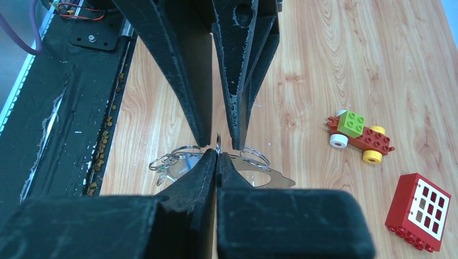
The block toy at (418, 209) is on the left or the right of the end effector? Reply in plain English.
To center on the block toy at (418, 209), the arm must translate right.

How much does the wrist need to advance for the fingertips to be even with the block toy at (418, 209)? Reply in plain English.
Only counting the approach direction, the block toy at (418, 209) is forward of the fingertip plane by 0.048 meters.

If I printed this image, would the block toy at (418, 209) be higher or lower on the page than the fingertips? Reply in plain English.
The block toy at (418, 209) is lower in the image.

